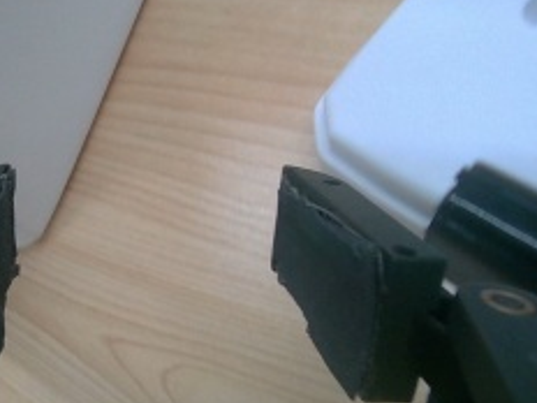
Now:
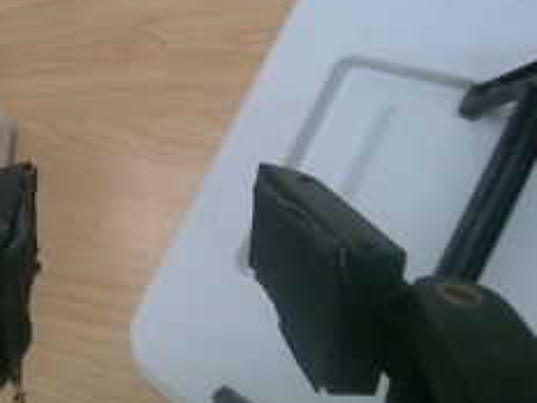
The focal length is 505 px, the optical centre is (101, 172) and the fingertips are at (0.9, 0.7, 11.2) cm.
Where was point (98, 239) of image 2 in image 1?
[272, 29]
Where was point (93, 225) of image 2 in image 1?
[268, 14]
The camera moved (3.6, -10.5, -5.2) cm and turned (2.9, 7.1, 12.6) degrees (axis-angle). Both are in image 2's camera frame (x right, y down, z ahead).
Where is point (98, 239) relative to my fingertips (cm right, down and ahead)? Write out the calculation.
In image 1: (272, 29)
Lens distortion: small
Corrected for the turn = (272, 29) rotated by (-2.9, -7.1, -12.6) degrees = (173, 34)
Parallax in y = 34 - 239 = -205 px
Pixels from centre = 34 - 172 = -138 px
Depth = (focal length × move down - pixels from centre × move ahead) / parallax = (505 × (-10.5) - (-138) × (-5.2)) / (-205) = (-5302.5 - 717.6) / (-205) = -6020.1 / (-205) = 29.4 cm
Right of the camera = (x - centre x) × depth / focal length = (98 - 101) × 29.4 / 505 = -0.2 cm
Down from the camera = (y - centre y) × depth / focal length = (239 - 172) × 29.4 / 505 = 3.9 cm
Offset = (right, down, depth) - fingertips = (-0.2, 3.9, 29.4) - (0.9, 0.7, 11.2) = (-1.1, 3.2, 18.2) cm
Is that point where the fingertips would close? no
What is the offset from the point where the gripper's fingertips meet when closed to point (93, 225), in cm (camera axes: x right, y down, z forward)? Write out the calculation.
In image 1: (268, 14)
Lens distortion: small
Corrected for the turn = (268, 14) rotated by (-2.9, -7.1, -12.6) degrees = (166, 21)
Parallax in y = 21 - 225 = -204 px
Pixels from centre = 21 - 172 = -151 px
Depth = (focal length × move down - pixels from centre × move ahead) / parallax = (505 × (-10.5) - (-151) × (-5.2)) / (-204) = (-5302.5 - 785.2) / (-204) = -6087.7 / (-204) = 29.8 cm
Right of the camera = (x - centre x) × depth / focal length = (93 - 101) × 29.8 / 505 = -0.5 cm
Down from the camera = (y - centre y) × depth / focal length = (225 - 172) × 29.8 / 505 = 3.1 cm
Offset = (right, down, depth) - fingertips = (-0.5, 3.1, 29.8) - (0.9, 0.7, 11.2) = (-1.4, 2.4, 18.6) cm
Is that point where the fingertips would close? no
